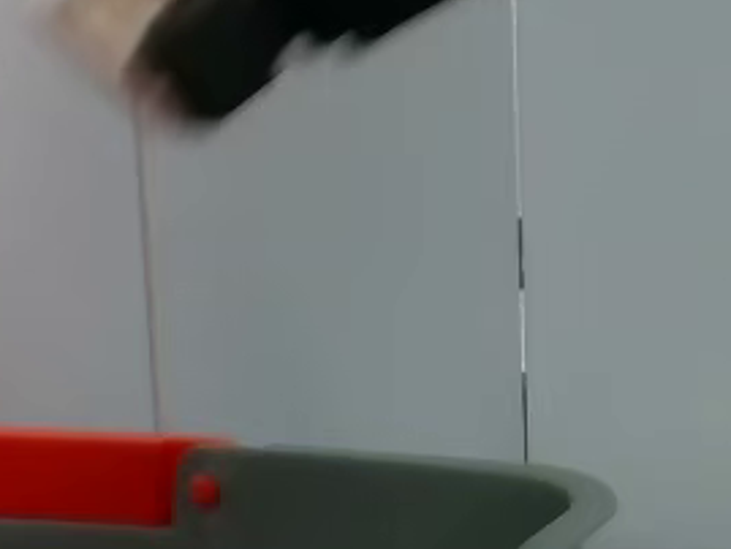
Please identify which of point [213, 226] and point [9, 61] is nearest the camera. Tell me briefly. Of the two, point [213, 226] and point [9, 61], the one nearest the camera is point [9, 61].
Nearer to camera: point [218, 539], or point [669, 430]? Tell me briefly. Between point [218, 539] and point [669, 430], the one that comes first in depth is point [218, 539].
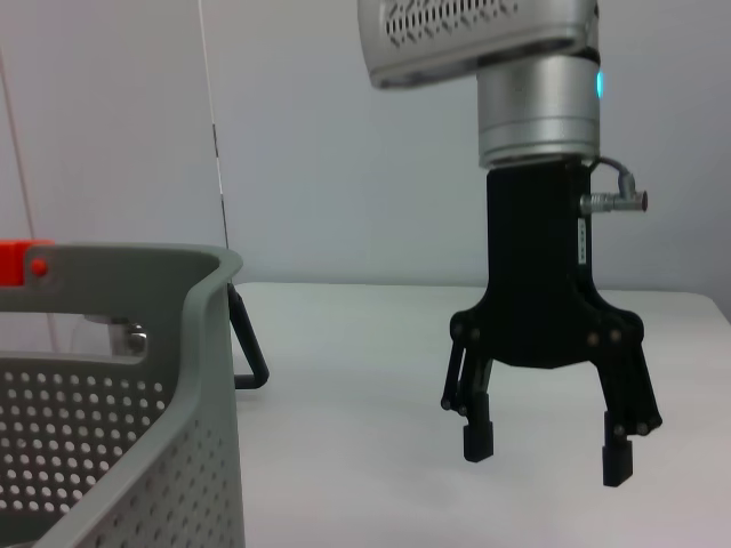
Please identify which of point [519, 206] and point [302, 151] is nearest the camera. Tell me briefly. Of the two, point [519, 206] and point [302, 151], the one nearest the camera is point [519, 206].
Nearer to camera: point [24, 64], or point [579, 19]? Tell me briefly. Between point [24, 64] and point [579, 19], the one that comes first in depth is point [579, 19].
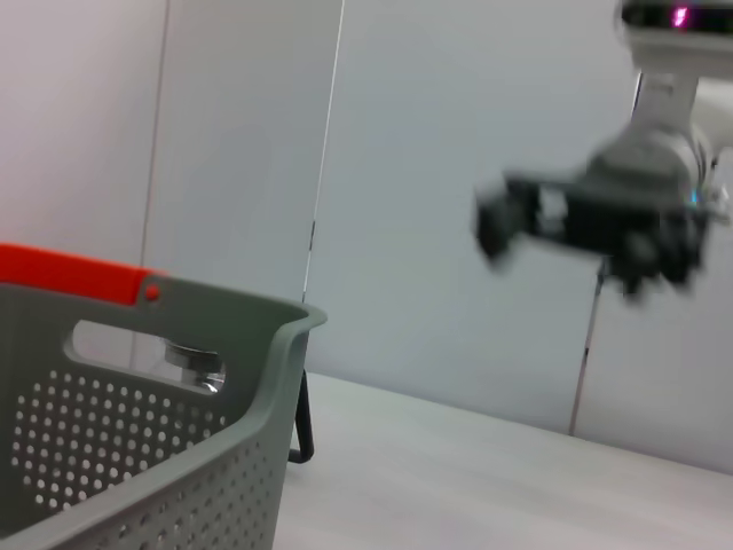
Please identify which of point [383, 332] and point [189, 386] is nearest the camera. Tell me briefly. Of the two, point [383, 332] and point [189, 386], the one nearest the camera is point [189, 386].
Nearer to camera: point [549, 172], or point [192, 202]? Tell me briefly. Between point [549, 172] and point [192, 202], the one that comes first in depth is point [192, 202].
